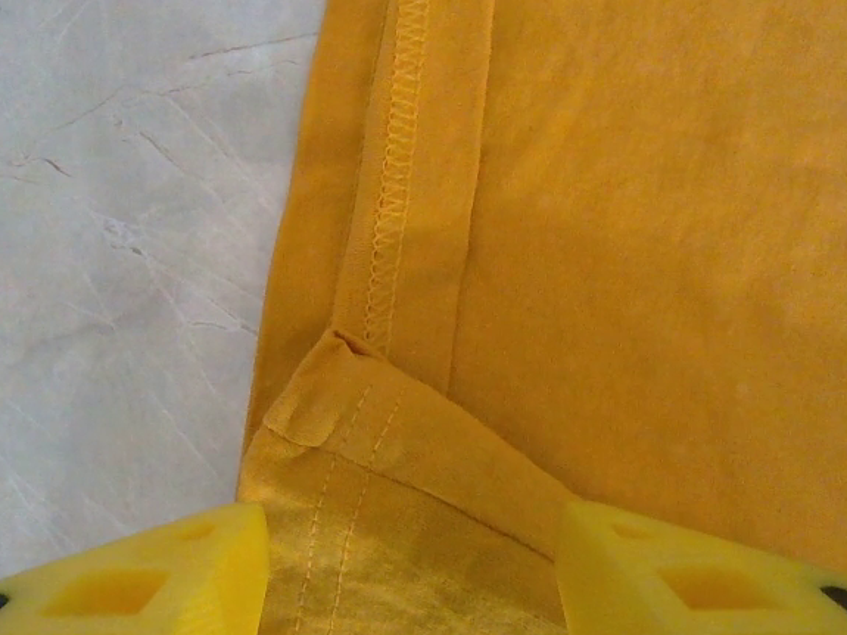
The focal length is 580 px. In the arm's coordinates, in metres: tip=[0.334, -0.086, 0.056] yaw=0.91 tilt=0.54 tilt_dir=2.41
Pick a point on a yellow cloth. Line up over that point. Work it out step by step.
Yellow cloth: pixel (581, 257)
Spot straight below the gripper: (408, 516)
Gap right in the image ≈ 0.041 m
Gap up in the image ≈ 0.051 m
Image right, in the arm's axes = (cos(yaw), sin(yaw)) = (cos(0.91), sin(0.91)) = (0.614, 0.790)
Image up, in the arm's axes = (-sin(yaw), cos(yaw)) = (-0.790, 0.614)
Move = gap right × image right + gap up × image up = 0.041 × (0.614, 0.790) + 0.051 × (-0.790, 0.614) = (-0.015, 0.064) m
Goal = tip + move = (0.334, -0.086) + (-0.015, 0.064) = (0.319, -0.022) m
Distance to move = √((-0.015)² + 0.064²) = 0.066 m
Already lined up (within 0.02 m)? 0.066 ≥ 0.02, so no
